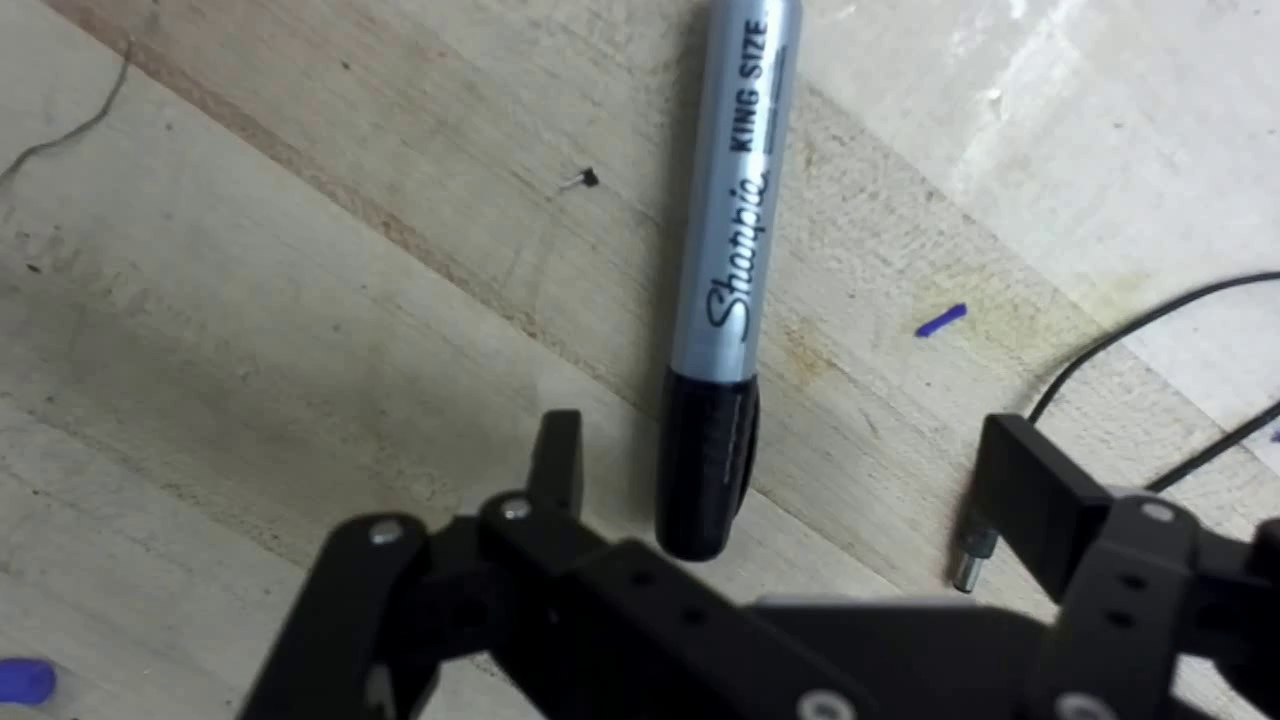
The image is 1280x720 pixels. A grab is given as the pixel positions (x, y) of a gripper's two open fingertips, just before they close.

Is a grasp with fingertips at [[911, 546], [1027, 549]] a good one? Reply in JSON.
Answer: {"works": true}

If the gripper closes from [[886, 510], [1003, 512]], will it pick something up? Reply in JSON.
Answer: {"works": false, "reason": "slips"}

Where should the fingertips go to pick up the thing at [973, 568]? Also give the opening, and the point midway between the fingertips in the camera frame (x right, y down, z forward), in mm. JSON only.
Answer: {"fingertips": [[912, 545], [1025, 550]], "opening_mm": 34, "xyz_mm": [94, 54, 212]}

